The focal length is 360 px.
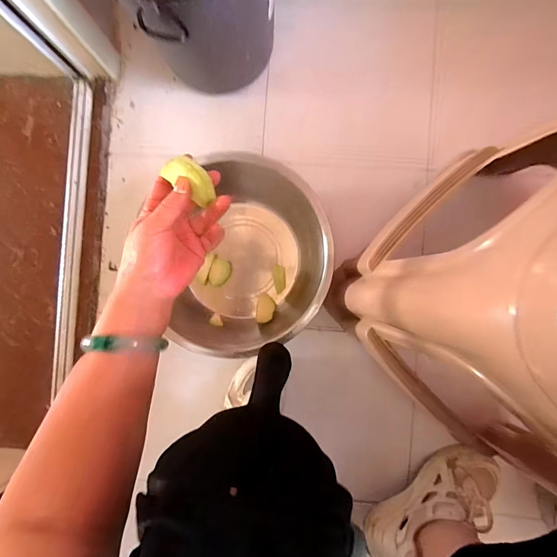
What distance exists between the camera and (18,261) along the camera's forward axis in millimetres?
680

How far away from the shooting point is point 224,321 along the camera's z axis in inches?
26.21

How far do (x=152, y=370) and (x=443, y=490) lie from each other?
20.05 inches

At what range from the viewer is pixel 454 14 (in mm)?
662

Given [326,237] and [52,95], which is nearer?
[326,237]

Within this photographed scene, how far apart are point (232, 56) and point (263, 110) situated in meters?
0.128

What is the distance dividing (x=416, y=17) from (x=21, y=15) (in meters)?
0.650

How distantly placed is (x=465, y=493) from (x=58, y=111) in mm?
971

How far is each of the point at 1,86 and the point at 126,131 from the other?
0.253 metres

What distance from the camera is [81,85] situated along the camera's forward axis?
26.80 inches

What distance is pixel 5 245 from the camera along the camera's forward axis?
0.674 meters

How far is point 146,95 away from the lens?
0.694 metres

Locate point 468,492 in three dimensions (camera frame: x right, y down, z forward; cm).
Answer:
(30.1, 33.9, 57.4)

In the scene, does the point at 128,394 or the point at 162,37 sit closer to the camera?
the point at 128,394

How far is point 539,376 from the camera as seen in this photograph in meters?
0.210

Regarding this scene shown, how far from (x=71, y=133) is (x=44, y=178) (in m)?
0.100

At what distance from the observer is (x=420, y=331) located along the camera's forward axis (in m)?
0.330

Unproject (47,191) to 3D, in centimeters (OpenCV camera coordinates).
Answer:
(-43.7, -16.5, 68.6)

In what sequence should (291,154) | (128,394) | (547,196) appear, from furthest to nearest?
(291,154), (128,394), (547,196)

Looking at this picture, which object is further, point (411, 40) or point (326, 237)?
point (411, 40)

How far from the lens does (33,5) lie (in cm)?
49.1

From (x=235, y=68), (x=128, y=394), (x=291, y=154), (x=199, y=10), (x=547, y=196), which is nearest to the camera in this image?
(x=547, y=196)

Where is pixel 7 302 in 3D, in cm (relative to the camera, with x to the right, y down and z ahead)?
(-51.2, 4.4, 68.5)
